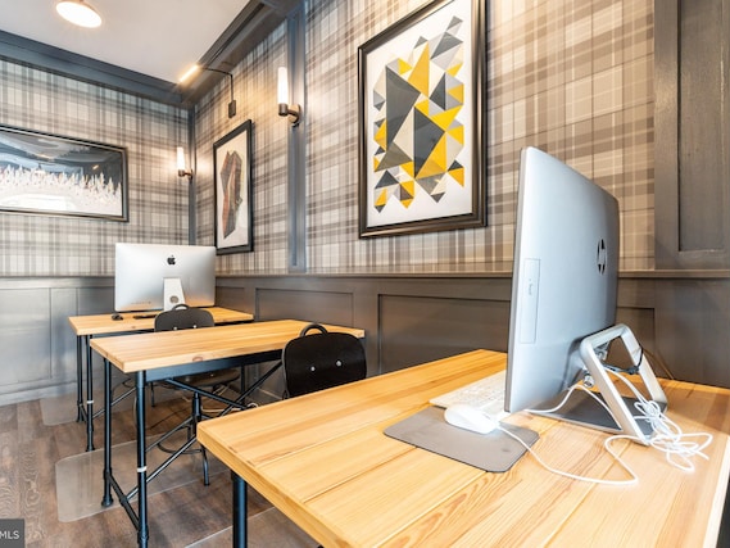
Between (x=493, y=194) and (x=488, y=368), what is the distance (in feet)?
2.39

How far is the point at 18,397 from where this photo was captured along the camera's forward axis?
2.94 m

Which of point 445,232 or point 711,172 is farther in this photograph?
point 445,232

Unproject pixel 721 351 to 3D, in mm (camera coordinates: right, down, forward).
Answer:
(962, 209, 1084)

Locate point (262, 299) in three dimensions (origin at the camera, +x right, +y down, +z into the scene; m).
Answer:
(-0.79, 0.20, 2.88)

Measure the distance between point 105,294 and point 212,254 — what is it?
1.52 meters

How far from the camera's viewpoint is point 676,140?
3.81 ft

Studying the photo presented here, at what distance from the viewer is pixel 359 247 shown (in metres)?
2.16

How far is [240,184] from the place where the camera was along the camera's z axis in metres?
3.16

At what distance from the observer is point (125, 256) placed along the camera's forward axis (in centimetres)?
231

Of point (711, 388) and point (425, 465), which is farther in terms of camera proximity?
point (711, 388)

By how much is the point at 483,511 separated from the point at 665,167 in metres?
1.17

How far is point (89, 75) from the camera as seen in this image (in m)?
3.23

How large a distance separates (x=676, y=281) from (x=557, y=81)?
0.79 metres

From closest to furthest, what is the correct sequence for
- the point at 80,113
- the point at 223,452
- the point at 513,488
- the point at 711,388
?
the point at 513,488, the point at 223,452, the point at 711,388, the point at 80,113

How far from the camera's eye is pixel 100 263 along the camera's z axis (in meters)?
3.45

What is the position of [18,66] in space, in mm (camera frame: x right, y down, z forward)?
(-2881, -1726, 3032)

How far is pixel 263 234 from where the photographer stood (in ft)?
9.61

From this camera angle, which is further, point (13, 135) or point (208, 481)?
point (13, 135)

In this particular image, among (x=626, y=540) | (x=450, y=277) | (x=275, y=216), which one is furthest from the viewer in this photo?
(x=275, y=216)

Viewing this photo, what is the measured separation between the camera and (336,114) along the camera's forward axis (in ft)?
7.47

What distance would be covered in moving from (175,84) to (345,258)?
2813 millimetres

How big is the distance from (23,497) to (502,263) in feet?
7.78
